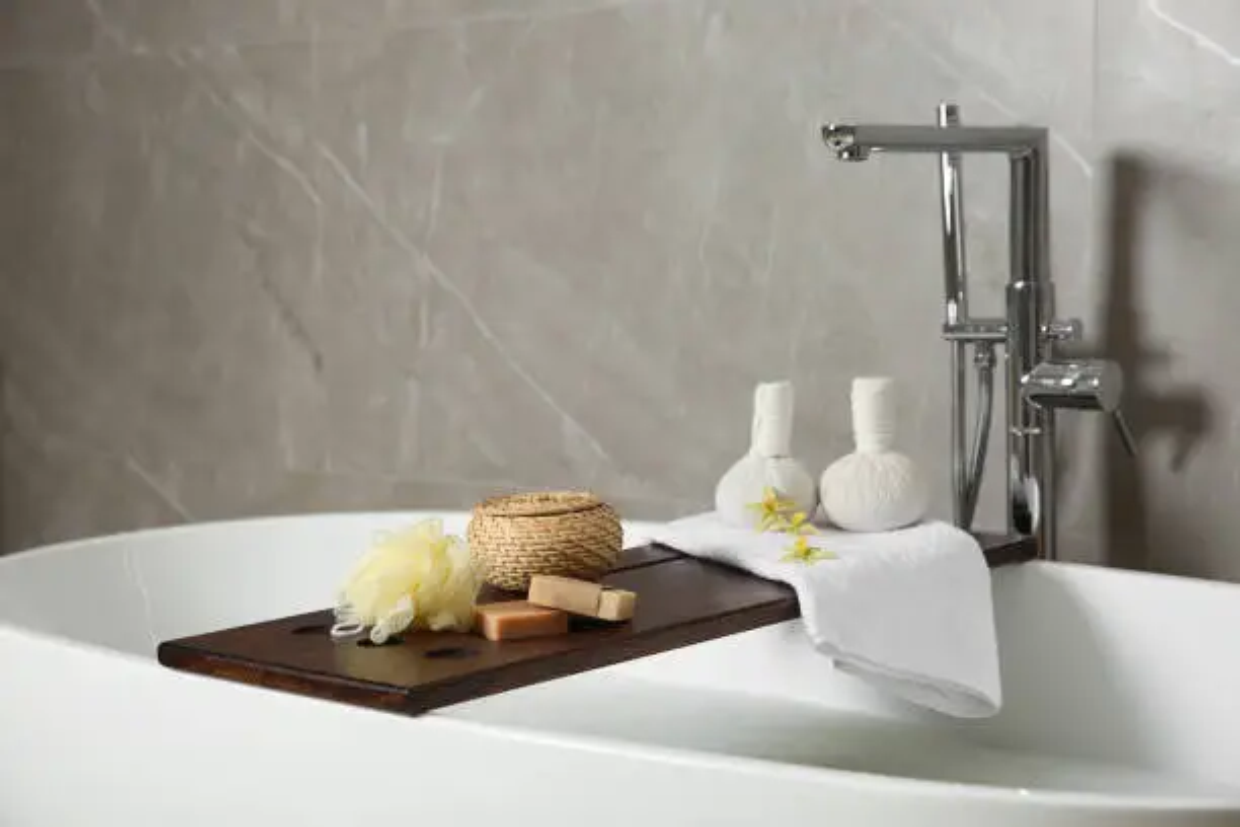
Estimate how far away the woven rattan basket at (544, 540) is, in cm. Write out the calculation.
Edges: (469, 547), (622, 526)
True span ≈ 12.1 cm
Apparent span = √((622 - 469)² + (547 - 526)²) = 154 px
Focal length ≈ 3080 px
Distance = focal length · true span / apparent span = 3080 · 12.1 / 154 = 242.0 cm
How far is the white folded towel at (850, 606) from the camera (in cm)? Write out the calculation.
Edges: (643, 530), (1000, 709)
True span ≈ 32.4 cm
Apparent span = √((1000 - 643)² + (709 - 530)²) = 399 px
Distance = focal length · true span / apparent span = 3080 · 32.4 / 399 = 250.1 cm
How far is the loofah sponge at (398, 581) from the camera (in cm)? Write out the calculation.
Edges: (342, 585), (483, 585)
True span ≈ 10.4 cm
Apparent span = 483 - 342 = 141 px
Distance = focal length · true span / apparent span = 3080 · 10.4 / 141 = 227.2 cm
